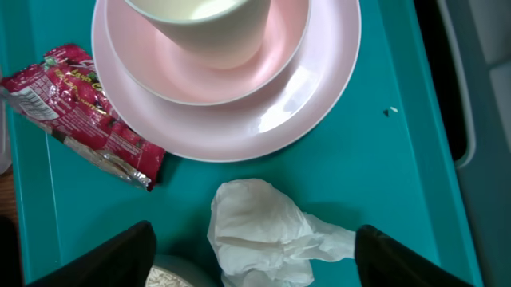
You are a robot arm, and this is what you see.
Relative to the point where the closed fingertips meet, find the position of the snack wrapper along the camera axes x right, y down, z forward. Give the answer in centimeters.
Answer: (-14.8, -7.2, 9.2)
